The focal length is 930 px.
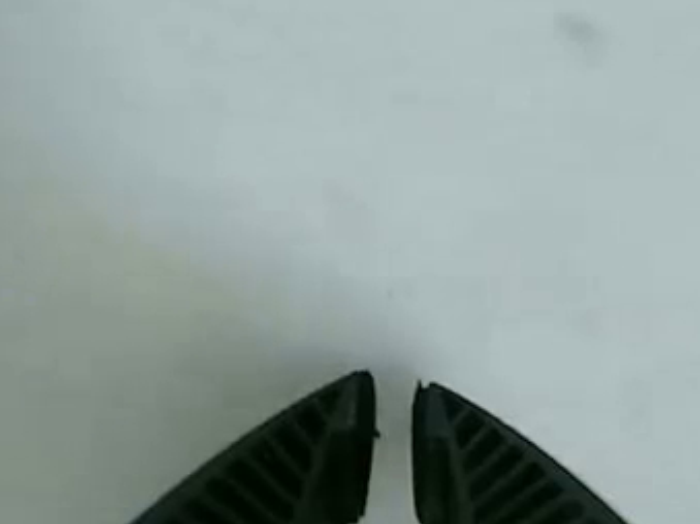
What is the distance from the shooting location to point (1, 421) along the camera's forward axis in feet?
0.432

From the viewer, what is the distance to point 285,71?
0.119 metres

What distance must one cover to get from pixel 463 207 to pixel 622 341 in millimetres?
30

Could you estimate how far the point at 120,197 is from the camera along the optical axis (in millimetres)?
123

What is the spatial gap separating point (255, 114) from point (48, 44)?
0.026 metres

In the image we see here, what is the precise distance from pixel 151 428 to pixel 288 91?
0.165 ft

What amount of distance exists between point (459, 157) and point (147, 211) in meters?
0.041

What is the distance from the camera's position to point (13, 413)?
0.431ft

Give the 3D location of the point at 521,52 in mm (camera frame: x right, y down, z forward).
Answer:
(22, -26, 118)

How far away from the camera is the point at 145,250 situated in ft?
0.411

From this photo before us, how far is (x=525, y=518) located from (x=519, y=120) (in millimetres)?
51

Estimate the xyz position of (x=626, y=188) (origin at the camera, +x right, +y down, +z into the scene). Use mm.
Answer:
(37, -10, 122)

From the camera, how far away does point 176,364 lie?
129 millimetres

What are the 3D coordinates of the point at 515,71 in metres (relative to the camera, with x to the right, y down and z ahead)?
(0.021, -0.024, 0.118)

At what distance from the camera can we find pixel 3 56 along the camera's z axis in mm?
119

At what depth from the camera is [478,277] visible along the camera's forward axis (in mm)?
125

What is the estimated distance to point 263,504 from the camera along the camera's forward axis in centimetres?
10.6

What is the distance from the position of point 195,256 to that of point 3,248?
2.4cm
